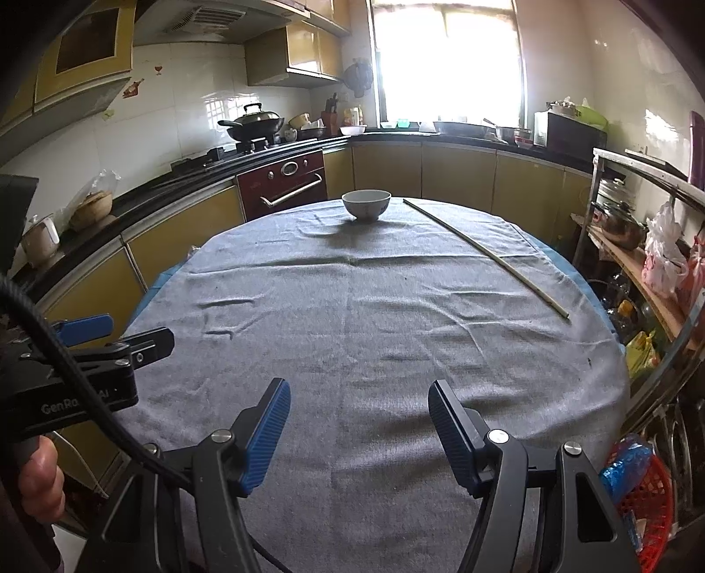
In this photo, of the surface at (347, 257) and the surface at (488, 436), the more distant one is the surface at (347, 257).
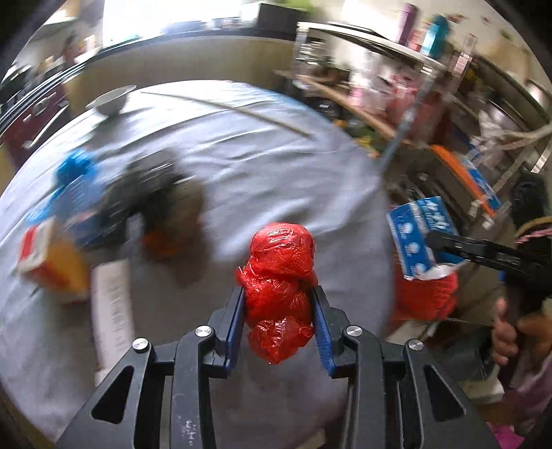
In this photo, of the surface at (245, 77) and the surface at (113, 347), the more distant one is the surface at (245, 77).
